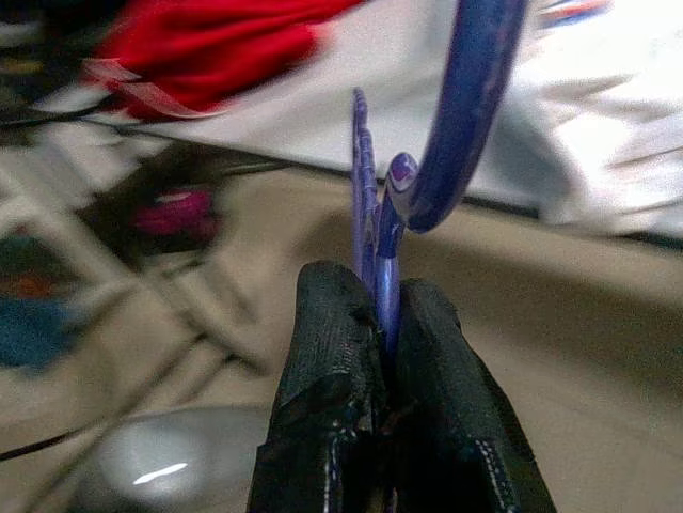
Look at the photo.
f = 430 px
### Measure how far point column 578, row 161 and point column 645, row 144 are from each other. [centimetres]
3.6 cm or so.

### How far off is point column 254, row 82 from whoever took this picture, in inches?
It's about 20.5 in away.

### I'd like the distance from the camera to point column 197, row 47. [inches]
Close to 20.1 in.

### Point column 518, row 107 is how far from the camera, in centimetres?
The depth is 26.7 cm.

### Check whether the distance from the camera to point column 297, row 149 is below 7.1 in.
No.

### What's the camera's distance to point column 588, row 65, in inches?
About 10.3 in from the camera.

